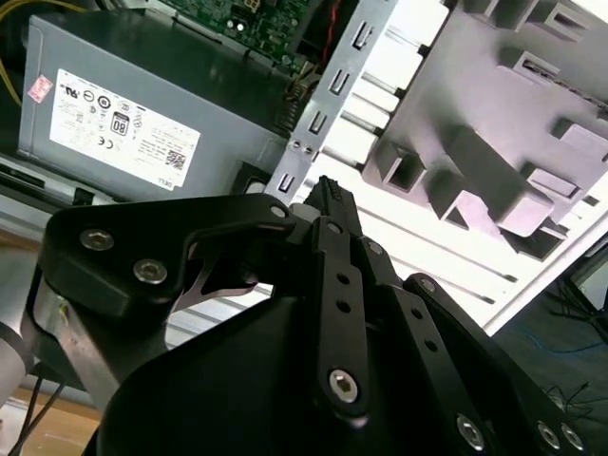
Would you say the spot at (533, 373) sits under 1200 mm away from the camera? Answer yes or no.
no

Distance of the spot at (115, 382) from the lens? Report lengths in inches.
2.6 in

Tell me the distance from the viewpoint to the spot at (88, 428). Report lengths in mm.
853 mm

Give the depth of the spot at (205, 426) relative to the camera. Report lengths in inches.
2.2 in

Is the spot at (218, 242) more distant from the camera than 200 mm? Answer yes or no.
no

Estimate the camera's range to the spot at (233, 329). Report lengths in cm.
7.6 cm

